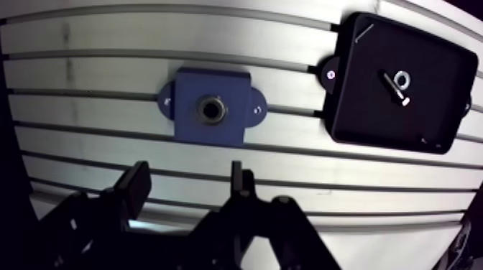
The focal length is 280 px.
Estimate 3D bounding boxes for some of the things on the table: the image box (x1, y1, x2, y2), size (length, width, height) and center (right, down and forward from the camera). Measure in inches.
black plastic tray: [323, 13, 478, 154], [8.3, 5.9, 0.8], [8.0, -2.1, 11.1] in

